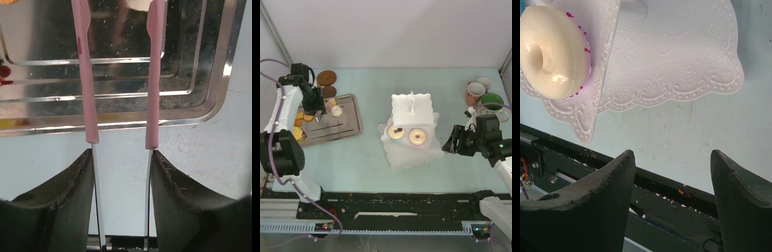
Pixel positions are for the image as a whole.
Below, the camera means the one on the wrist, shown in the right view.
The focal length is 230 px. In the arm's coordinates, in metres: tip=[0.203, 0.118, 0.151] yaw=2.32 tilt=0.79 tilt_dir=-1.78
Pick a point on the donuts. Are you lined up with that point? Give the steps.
Donuts: at (552, 53)
Going straight down, the gripper lands at: (733, 112)
Offset right in the picture: about -0.083 m
Offset up in the picture: about 0.065 m
Picture right, in the arm's axes = (cos(yaw), sin(yaw)) = (cos(2.32), sin(2.32)) = (-0.681, 0.732)
Picture up, in the arm's axes = (-sin(yaw), cos(yaw)) = (-0.732, -0.681)
Move = offset right * picture right + offset up * picture up = -0.083 * (-0.681, 0.732) + 0.065 * (-0.732, -0.681) = (0.009, -0.105) m
Target = tip + move = (0.203, 0.118) + (0.009, -0.105) = (0.212, 0.013) m
Length of the move = sqrt(0.009^2 + (-0.105)^2) = 0.105 m
Lined up (within 0.02 m)? 0.105 >= 0.02, so no
